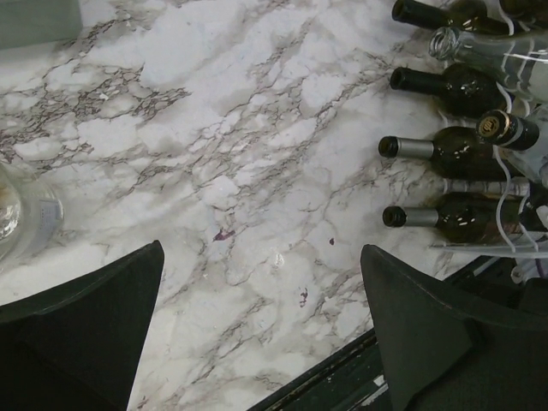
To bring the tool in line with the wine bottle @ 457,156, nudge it right.
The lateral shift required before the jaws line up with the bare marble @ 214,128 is 3 inches to the left.
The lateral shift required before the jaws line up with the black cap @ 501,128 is 7 inches to the right.
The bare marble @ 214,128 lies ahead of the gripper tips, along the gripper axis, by 10 inches.
